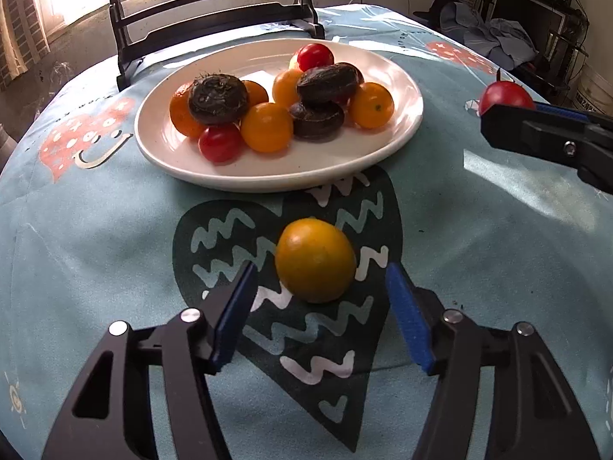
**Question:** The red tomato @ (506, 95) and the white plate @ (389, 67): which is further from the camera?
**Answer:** the white plate

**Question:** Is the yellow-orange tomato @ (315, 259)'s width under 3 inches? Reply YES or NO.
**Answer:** YES

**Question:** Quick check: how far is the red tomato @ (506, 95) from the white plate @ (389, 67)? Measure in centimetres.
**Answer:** 18.7 centimetres

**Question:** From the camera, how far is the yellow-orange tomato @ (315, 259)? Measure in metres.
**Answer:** 0.112 metres

